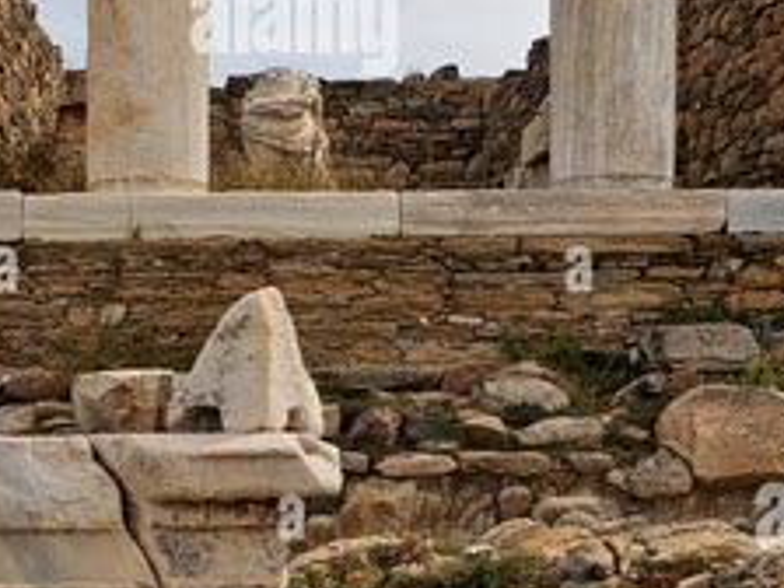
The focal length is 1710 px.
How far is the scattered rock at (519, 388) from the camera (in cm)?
696.5
